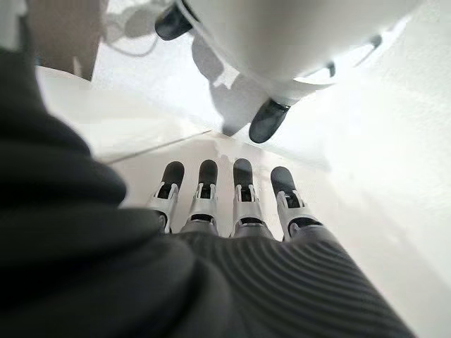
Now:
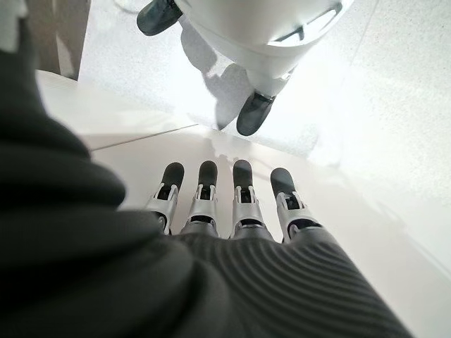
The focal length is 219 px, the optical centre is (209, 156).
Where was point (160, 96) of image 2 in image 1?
[173, 100]
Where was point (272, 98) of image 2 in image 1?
[288, 106]
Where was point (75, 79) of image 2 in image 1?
[88, 79]
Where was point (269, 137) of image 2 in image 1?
[283, 146]
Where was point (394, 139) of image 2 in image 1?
[415, 155]
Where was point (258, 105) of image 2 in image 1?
[273, 113]
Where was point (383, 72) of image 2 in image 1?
[406, 84]
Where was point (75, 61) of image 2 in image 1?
[89, 61]
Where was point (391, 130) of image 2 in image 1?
[411, 145]
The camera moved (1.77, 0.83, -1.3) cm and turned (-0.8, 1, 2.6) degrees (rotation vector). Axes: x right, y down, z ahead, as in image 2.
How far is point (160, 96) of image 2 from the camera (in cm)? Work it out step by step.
Match in image 1: (173, 100)
Lens distortion: small
Without the rotation = (173, 100) rotated by (0.8, -1, -2.6) degrees = (166, 98)
Parallax in x = 166 − 160 = 6 px, too small to triangulate
Depth by eye ≈ 57.3 cm
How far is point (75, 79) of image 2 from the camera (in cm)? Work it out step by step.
Match in image 1: (88, 79)
Lens distortion: small
Without the rotation = (88, 79) rotated by (0.8, -1, -2.6) degrees = (79, 81)
Parallax in x = 79 − 75 = 4 px, too small to triangulate
Depth by eye ≈ 58.4 cm
